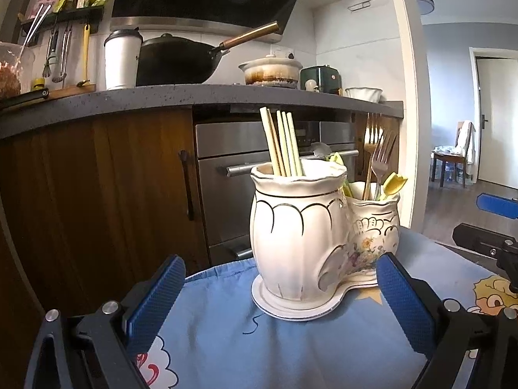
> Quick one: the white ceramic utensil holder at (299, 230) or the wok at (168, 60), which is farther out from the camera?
wok
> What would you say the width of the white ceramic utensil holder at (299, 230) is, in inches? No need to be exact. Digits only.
3
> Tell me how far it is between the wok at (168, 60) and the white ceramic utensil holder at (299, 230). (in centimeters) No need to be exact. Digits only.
63
